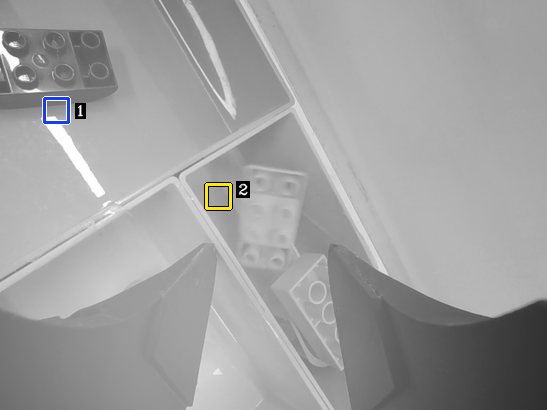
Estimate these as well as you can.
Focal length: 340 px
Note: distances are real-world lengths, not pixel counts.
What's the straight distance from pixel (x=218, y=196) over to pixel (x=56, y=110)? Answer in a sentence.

The estimated distance from pixel (x=56, y=110) to pixel (x=218, y=196) is 10.2cm.

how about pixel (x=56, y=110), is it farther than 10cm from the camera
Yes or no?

Yes

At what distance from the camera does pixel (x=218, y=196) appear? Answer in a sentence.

The distance between the camera and pixel (x=218, y=196) comes out to 22.3cm.

